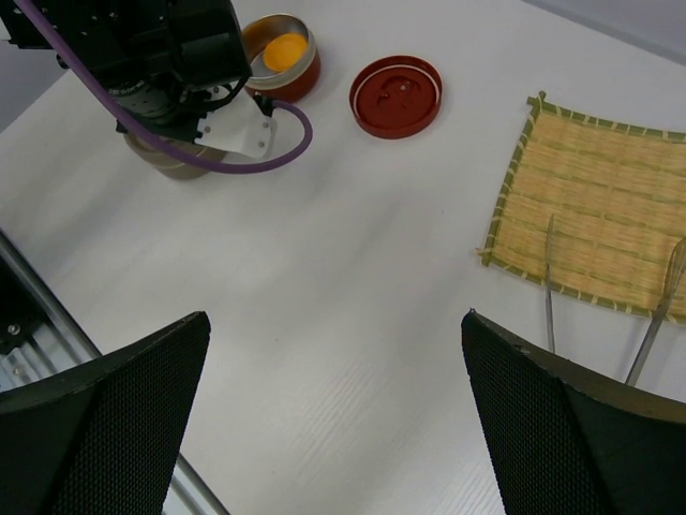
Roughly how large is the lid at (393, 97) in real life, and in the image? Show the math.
Actual size ≈ 11.6 cm
Endpoints: (349, 97), (441, 97)
Apparent size = 441 - 349 = 92 px
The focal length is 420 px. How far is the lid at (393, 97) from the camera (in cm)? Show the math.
Depth = focal length * actual size / apparent size = 420 * 11.6 / 92 = 53.0 cm
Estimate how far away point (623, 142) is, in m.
0.457
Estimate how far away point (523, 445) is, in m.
0.099
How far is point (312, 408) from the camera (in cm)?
43.5
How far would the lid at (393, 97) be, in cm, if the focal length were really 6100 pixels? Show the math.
Depth = focal length * actual size / apparent size = 6100 * 11.6 / 92 = 769.1 cm
